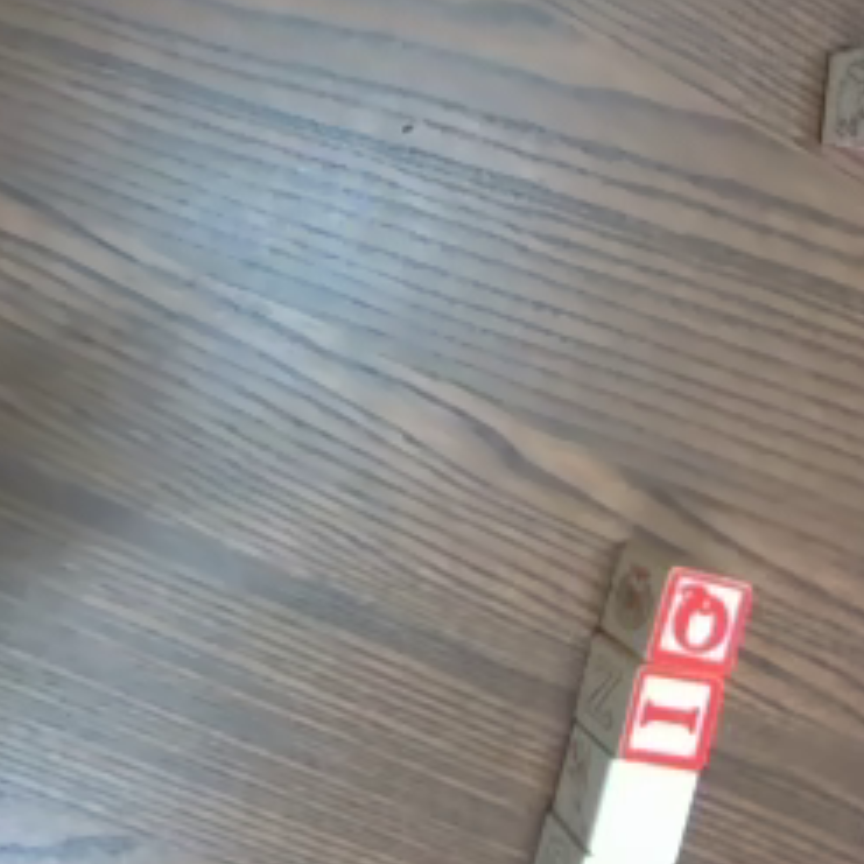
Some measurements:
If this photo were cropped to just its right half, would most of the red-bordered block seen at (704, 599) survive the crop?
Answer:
yes
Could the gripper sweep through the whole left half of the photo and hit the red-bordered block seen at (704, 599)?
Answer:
no
